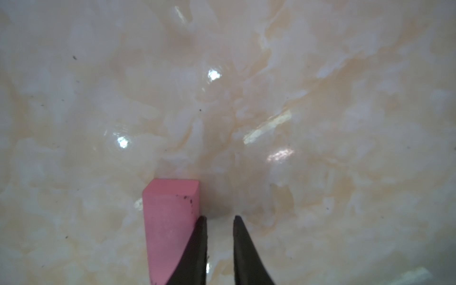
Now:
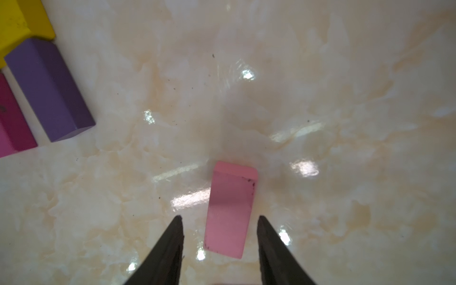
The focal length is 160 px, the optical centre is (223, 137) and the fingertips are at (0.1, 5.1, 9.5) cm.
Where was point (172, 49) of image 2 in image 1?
[23, 59]
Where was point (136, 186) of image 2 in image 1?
[35, 230]
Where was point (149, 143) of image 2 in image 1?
[33, 176]
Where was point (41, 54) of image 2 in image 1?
out of view
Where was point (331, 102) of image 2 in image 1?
[217, 84]
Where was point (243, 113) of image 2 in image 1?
[129, 116]
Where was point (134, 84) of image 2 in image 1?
out of view
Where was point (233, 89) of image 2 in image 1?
[109, 92]
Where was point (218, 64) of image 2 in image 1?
[84, 66]
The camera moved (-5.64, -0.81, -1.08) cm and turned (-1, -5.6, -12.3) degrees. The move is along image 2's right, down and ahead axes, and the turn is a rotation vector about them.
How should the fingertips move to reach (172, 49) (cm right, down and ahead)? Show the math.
In image 1: (23, 59)
Lens distortion: small
Without the rotation = (23, 59) rotated by (1, 5.6, 12.3) degrees = (76, 28)
Shift in x = 76 − 172 = -96 px
Pixels from centre = 76 − 223 = -147 px
Depth = (focal length × move right − pixels from centre × move ahead) ÷ shift = (160 × (-5.64) − (-147) × (-1.08)) ÷ (-96) = (-902.4 − 158.76) ÷ (-96) = -1061.16 ÷ (-96) = 11.1 cm
Right of the camera ≈ -3.5 cm
Down from the camera ≈ -5.8 cm
Offset = (right, down, depth) − fingertips = (-3.5, -5.8, 11.1) − (0.1, 5.1, 9.5) = (-3.6, -10.9, 1.6) cm
Between the fingers? no
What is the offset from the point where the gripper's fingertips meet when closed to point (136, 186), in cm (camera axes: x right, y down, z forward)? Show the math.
In image 1: (35, 230)
Lens distortion: small
Without the rotation = (35, 230) rotated by (1, 5.6, 12.3) degrees = (57, 181)
Shift in x = 57 − 136 = -79 px
Pixels from centre = 57 − 223 = -166 px
Depth = (focal length × move right − pixels from centre × move ahead) ÷ shift = (160 × (-5.64) − (-166) × (-1.08)) ÷ (-79) = (-902.4 − 179.28) ÷ (-79) = -1081.68 ÷ (-79) = 13.7 cm
Right of the camera ≈ -7.4 cm
Down from the camera ≈ 3.9 cm
Offset = (right, down, depth) − fingertips = (-7.4, 3.9, 13.7) − (0.1, 5.1, 9.5) = (-7.5, -1.2, 4.2) cm
Between the fingers? no
